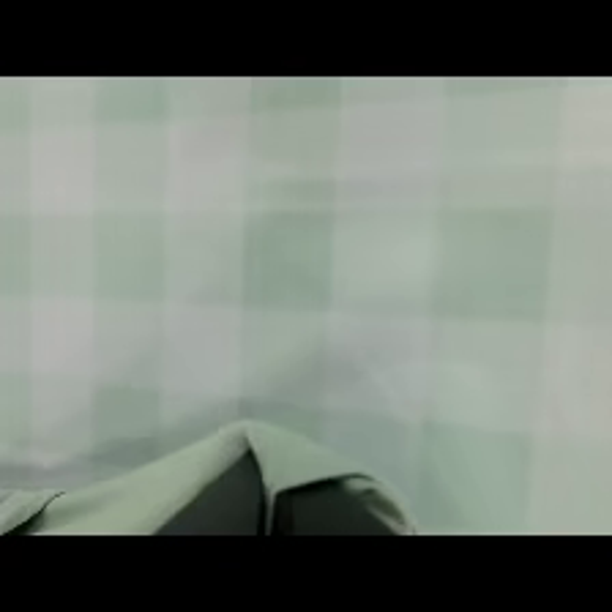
The surface at (299,468) is at a depth of 6.8 inches.
The surface at (465,370) is at a depth of 9.2 inches.
In this photo, of the surface at (222,129) and the surface at (583,269), the more distant one is the surface at (222,129).
In this image, the depth of the surface at (378,219) is roughly 9.5 inches.
The surface at (318,348) is at a depth of 10.1 inches.
